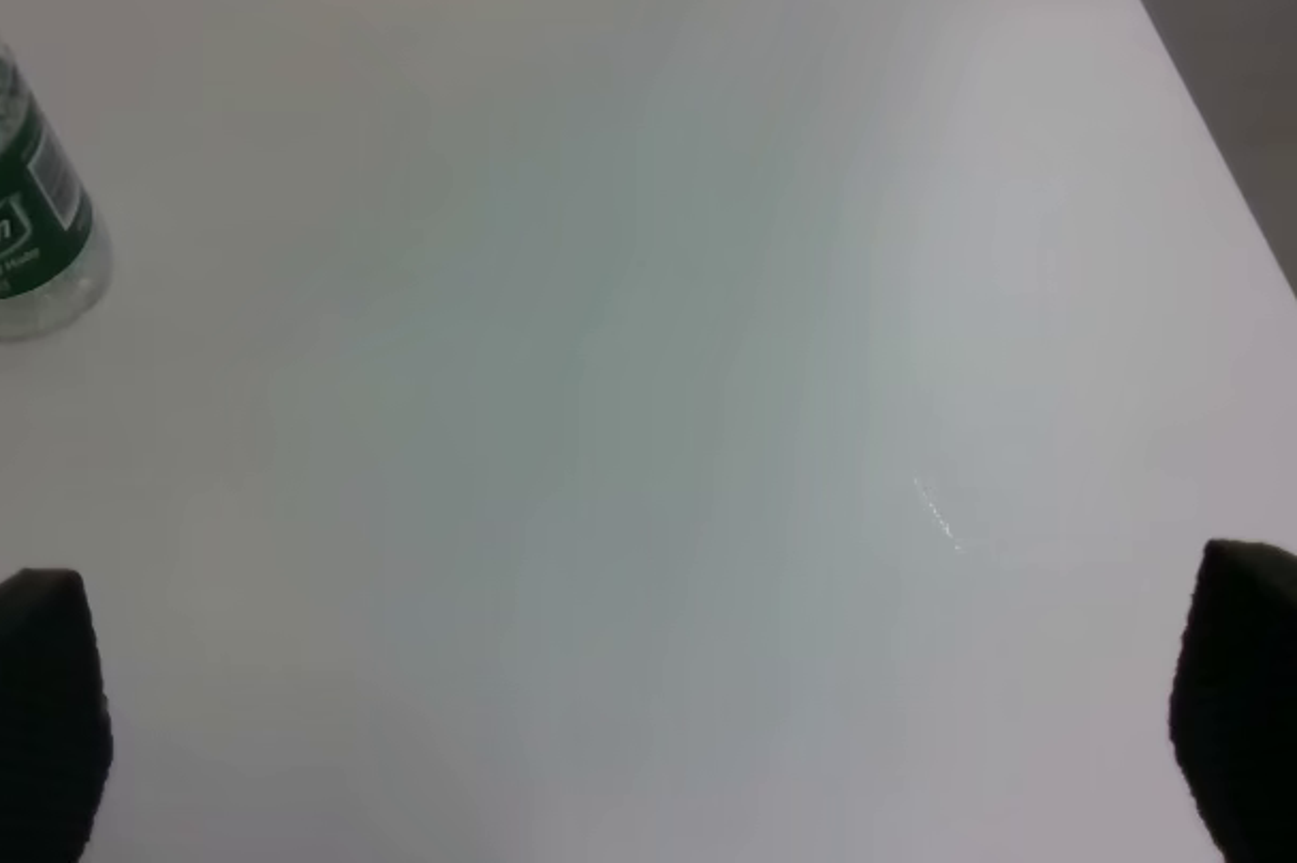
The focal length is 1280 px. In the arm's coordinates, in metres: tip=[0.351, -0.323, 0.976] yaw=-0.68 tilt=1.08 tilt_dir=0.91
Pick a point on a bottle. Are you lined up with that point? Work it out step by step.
Bottle: pixel (18, 231)
Going straight down, the gripper lands: below the picture
Gap right in the picture ≈ -0.176 m
Gap up in the picture ≈ 0.206 m
Picture right, in the arm's axes = (cos(yaw), sin(yaw)) = (cos(-0.68), sin(-0.68)) = (0.778, -0.629)
Picture up, in the arm's axes = (-sin(yaw), cos(yaw)) = (0.629, 0.778)
Move = gap right × picture right + gap up × picture up = -0.176 × (0.778, -0.629) + 0.206 × (0.629, 0.778) = (-0.007, 0.271) m
Target = tip + move = (0.351, -0.323) + (-0.007, 0.271) = (0.344, -0.052) m
Distance to move = √((-0.007)² + 0.271²) = 0.271 m
Lined up (within 0.02 m)? 0.271 ≥ 0.02, so no
